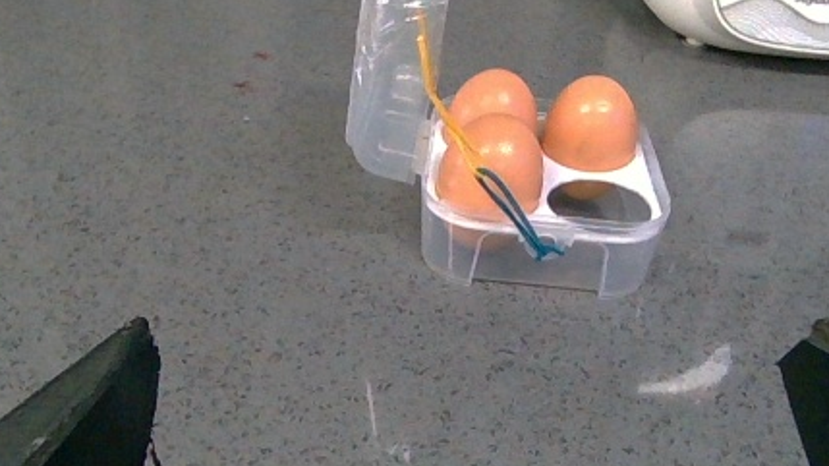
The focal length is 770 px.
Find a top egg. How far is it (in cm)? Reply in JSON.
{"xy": [590, 124], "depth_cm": 32.9}
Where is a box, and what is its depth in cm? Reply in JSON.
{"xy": [607, 236], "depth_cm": 29.3}
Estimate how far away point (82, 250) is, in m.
0.323
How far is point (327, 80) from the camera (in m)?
0.475
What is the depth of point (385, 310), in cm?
30.0
